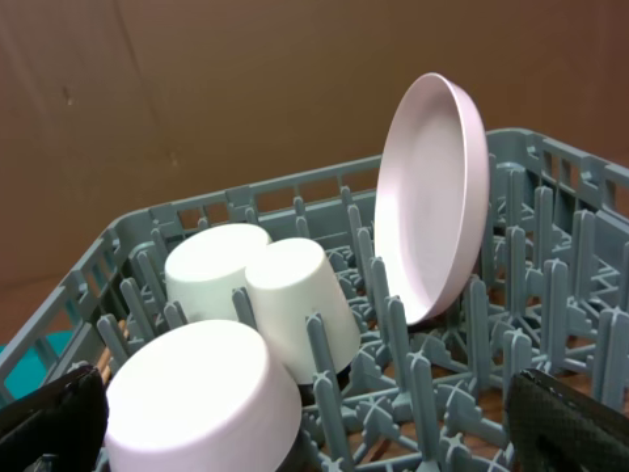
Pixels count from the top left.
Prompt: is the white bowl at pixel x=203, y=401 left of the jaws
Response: Yes.

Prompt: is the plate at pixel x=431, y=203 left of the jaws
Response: No.

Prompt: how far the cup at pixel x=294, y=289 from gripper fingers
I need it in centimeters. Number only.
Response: 17.4

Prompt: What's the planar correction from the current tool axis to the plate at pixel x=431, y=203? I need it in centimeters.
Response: 9.8 right / 4.8 down

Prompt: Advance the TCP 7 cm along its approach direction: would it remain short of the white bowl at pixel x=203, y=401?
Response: Yes.

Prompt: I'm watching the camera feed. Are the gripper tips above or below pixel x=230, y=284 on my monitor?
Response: Below.

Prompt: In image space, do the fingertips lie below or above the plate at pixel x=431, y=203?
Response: Below.

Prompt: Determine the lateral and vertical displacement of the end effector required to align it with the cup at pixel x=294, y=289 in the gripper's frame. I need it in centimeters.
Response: 0.9 left / 7.2 down

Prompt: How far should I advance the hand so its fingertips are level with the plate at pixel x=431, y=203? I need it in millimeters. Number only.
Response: 247

